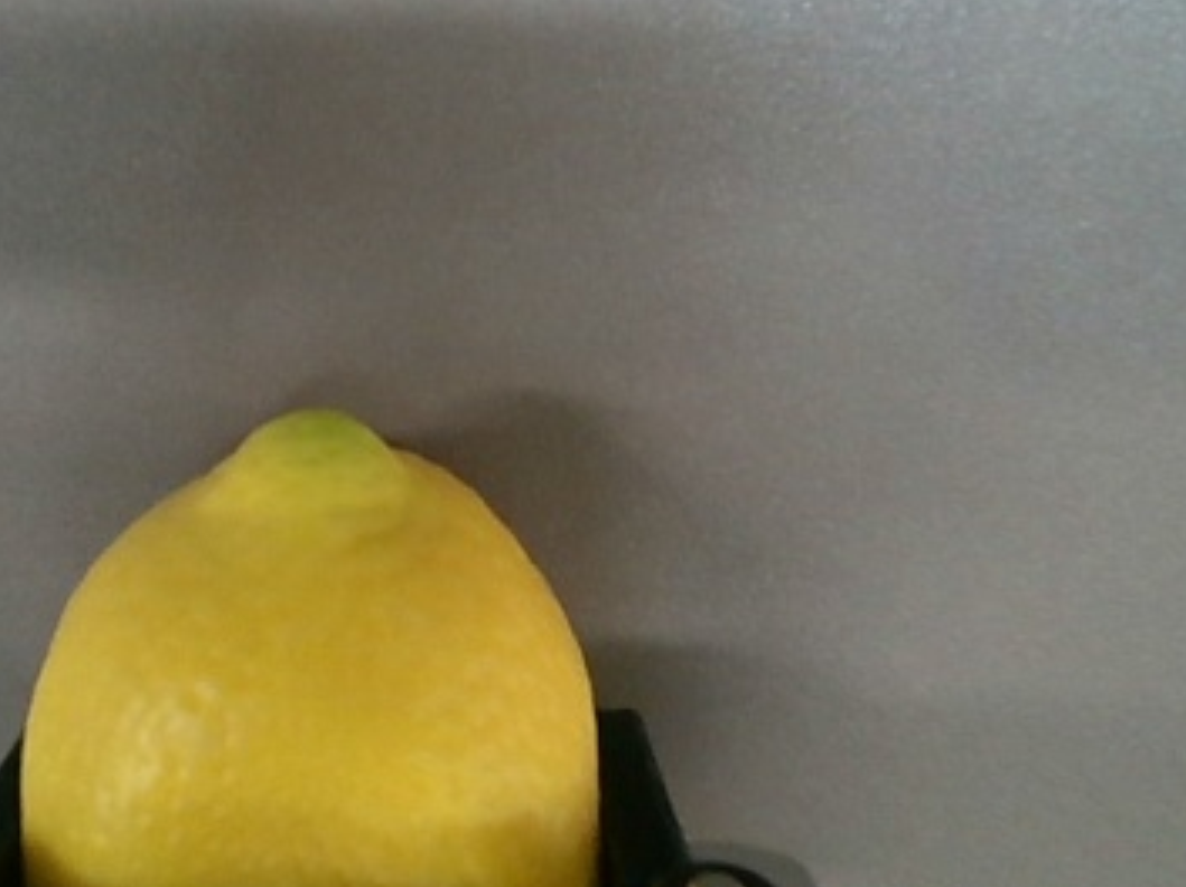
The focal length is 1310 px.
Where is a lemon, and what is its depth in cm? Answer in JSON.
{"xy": [310, 744], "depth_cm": 11.3}
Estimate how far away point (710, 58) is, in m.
0.146
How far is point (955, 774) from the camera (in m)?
0.161
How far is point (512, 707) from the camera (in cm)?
12.1
